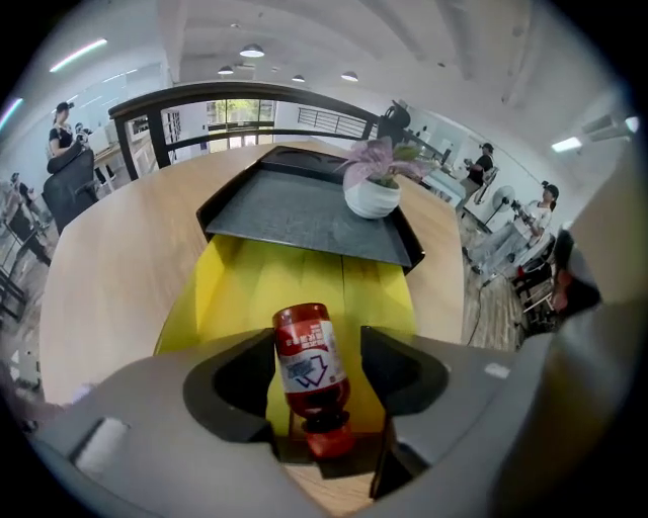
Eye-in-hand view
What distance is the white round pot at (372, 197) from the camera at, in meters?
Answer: 0.148m or so.
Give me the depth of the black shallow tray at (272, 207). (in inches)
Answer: Somewhere near 6.3in.
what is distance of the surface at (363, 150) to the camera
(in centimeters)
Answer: Depth: 13.4cm.
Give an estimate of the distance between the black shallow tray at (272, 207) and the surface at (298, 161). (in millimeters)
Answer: The distance is about 125mm.
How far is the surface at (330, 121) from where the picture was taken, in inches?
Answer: Its depth is about 212.8in.
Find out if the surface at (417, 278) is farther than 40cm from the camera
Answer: no
